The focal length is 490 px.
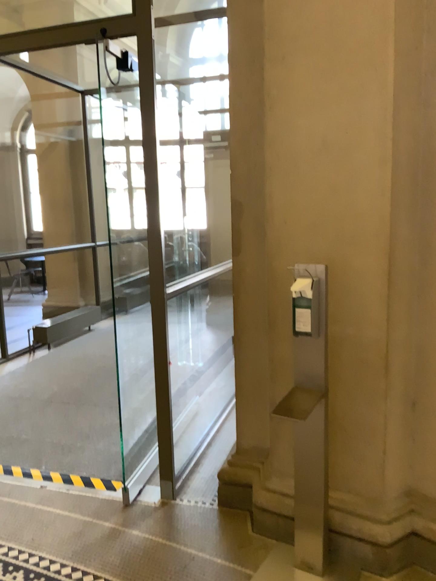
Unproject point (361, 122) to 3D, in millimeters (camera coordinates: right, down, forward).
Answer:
(565, -661, 1936)

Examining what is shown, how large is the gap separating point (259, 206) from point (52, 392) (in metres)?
2.87

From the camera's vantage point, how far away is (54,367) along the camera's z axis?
195 inches

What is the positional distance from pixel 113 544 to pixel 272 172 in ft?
6.24

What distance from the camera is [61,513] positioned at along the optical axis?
259cm

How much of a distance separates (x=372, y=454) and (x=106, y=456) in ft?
5.90

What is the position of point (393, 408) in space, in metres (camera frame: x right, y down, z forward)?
(0.75, 0.52, 2.10)

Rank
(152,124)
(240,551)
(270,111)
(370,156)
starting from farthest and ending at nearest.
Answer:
(152,124), (240,551), (270,111), (370,156)

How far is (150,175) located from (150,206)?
163 millimetres

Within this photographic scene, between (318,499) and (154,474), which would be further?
(154,474)

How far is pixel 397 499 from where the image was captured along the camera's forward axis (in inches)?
85.5

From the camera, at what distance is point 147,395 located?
4.17 metres

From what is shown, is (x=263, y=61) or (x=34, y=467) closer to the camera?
(x=263, y=61)

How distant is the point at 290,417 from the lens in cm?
189

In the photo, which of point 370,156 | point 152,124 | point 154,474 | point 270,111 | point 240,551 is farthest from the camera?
point 154,474

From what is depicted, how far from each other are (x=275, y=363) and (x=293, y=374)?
29 centimetres

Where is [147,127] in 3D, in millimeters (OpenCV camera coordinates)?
(-354, -804, 2420)

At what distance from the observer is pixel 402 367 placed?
2.09 meters

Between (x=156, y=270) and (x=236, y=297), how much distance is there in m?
0.44

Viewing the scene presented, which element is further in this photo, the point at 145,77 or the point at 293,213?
the point at 145,77

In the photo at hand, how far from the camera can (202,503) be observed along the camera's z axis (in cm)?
265

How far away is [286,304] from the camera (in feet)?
7.00

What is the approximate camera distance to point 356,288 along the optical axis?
2.04 metres
